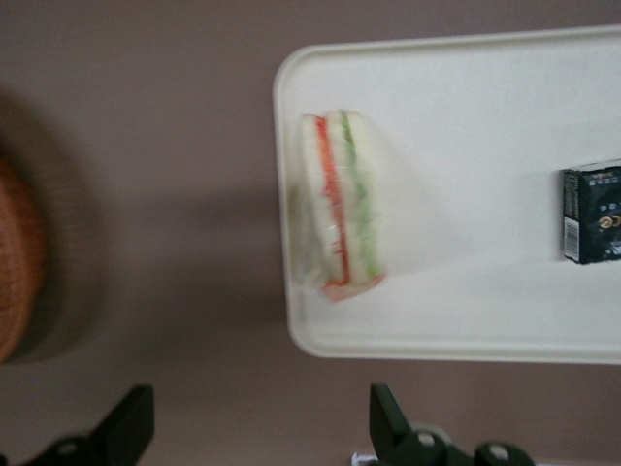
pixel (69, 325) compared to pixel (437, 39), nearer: pixel (437, 39)
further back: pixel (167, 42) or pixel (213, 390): pixel (213, 390)
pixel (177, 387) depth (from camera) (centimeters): 38.7
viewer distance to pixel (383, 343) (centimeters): 34.8
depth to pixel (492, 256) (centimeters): 31.6
